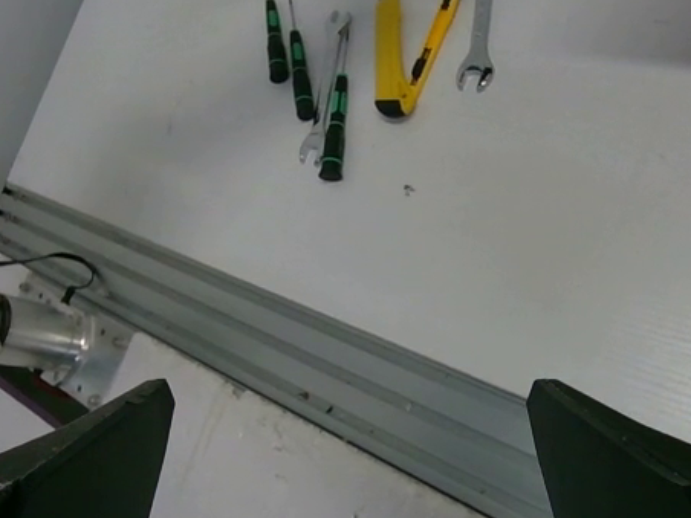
[INFO] which farther the spot at column 35, row 286 or the spot at column 467, row 77: the spot at column 35, row 286
[INFO] camera depth of the spot at column 373, row 187: 0.490 metres
[INFO] the spot at column 509, row 317 camera distance: 0.405 metres
[INFO] direct distance the spot at column 373, row 187–the spot at column 467, row 77: 0.111 metres
[INFO] the spot at column 376, row 304 z-depth: 0.460 metres
[INFO] the spot at column 259, row 472 camera depth: 0.465 metres
[INFO] depth to the spot at column 515, row 148: 0.437 metres
